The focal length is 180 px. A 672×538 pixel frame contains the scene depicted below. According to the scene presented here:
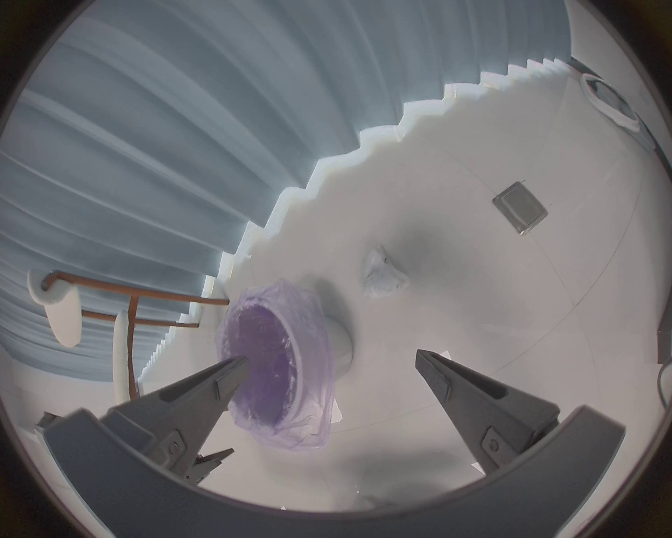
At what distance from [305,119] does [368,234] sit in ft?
1.331

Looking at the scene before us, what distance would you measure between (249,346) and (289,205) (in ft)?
1.781

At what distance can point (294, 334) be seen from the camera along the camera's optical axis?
24.4cm

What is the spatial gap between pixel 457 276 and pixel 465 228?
0.121m

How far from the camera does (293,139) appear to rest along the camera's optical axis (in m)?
0.506

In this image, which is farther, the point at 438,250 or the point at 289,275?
the point at 289,275

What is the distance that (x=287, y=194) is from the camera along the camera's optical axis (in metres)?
0.689

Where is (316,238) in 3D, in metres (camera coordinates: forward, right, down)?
(0.577, -0.060, -0.100)

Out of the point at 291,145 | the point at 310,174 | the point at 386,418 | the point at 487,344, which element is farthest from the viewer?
the point at 310,174

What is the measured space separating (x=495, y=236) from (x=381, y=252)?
0.288 meters

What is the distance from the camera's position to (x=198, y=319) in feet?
2.776

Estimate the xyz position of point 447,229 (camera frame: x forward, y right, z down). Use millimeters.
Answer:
(396, 275, -98)

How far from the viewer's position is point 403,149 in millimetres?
505

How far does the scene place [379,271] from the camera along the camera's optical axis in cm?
39.7

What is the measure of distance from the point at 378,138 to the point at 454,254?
0.492 meters

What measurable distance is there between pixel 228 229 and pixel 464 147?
887mm

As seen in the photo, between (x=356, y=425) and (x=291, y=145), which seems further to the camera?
(x=291, y=145)

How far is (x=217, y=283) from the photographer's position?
0.810m

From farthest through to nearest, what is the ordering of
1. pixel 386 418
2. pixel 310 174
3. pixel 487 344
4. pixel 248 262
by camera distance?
1. pixel 248 262
2. pixel 310 174
3. pixel 386 418
4. pixel 487 344

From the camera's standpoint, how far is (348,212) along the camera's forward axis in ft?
1.783

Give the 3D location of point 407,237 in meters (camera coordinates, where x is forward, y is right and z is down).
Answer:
(0.440, 0.183, -0.081)

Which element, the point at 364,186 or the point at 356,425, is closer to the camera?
the point at 356,425

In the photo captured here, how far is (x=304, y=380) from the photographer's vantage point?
222 mm
